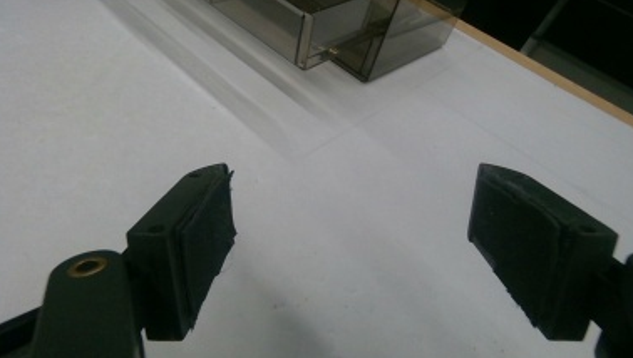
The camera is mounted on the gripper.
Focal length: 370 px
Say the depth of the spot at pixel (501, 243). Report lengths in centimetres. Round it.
~9 centimetres.
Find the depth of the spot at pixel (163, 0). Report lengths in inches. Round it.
~11 inches.
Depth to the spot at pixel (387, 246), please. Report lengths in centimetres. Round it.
~17 centimetres.
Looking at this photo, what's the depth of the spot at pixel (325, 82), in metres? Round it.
~0.25 metres.
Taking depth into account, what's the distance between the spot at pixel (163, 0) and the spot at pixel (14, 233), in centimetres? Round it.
~21 centimetres.
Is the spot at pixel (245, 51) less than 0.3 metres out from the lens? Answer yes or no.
Yes.
